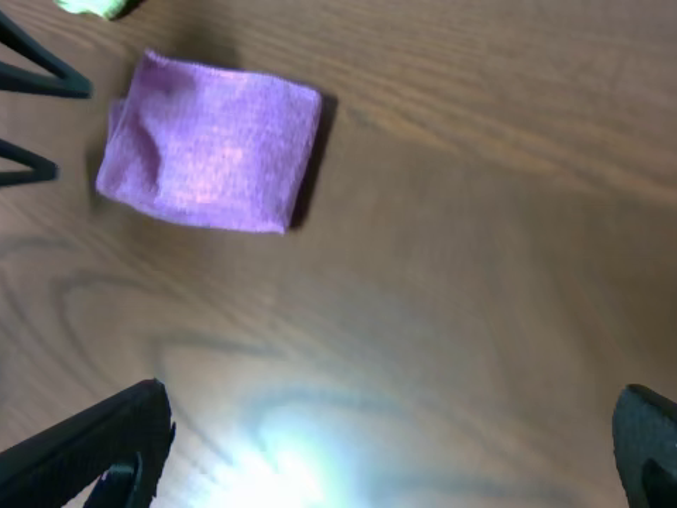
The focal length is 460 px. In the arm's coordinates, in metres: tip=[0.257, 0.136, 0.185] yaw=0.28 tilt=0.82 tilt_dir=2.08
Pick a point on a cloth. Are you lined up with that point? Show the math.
Cloth: at (213, 126)
Where the gripper would land if lowered vertically: (462, 424)
Error right in the picture: about -0.168 m
Error up in the picture: about 0.202 m
Picture right, in the arm's axes = (cos(yaw), sin(yaw)) = (cos(0.28), sin(0.28)) = (0.961, 0.276)
Picture up, in the arm's axes = (-sin(yaw), cos(yaw)) = (-0.276, 0.961)
Move = error right * picture right + error up * picture up = -0.168 * (0.961, 0.276) + 0.202 * (-0.276, 0.961) = (-0.217, 0.148) m
Target = tip + move = (0.257, 0.136) + (-0.217, 0.148) = (0.040, 0.284) m
Length of the move = sqrt((-0.217)^2 + 0.148^2) = 0.263 m
Lined up (within 0.02 m)? 0.263 >= 0.02, so no
